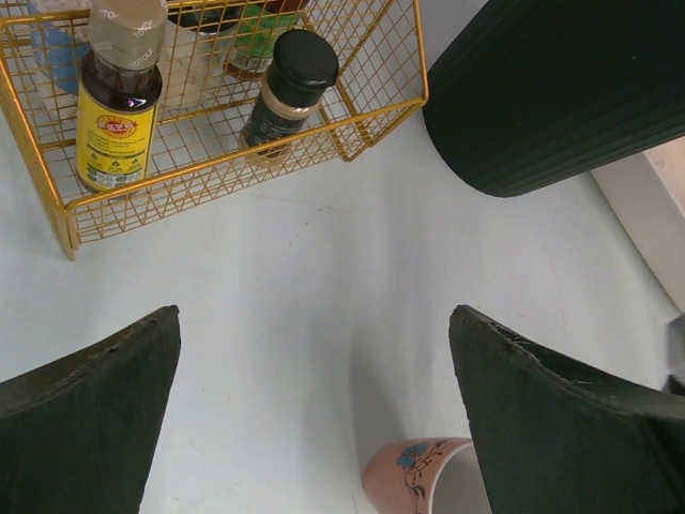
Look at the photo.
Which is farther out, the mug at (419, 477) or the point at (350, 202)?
point at (350, 202)
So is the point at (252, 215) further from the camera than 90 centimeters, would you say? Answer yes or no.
No.
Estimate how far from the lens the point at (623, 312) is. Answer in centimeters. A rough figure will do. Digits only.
57
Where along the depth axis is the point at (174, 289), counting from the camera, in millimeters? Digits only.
339
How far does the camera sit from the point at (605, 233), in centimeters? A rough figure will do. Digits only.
60
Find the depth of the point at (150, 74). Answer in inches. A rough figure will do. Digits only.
8
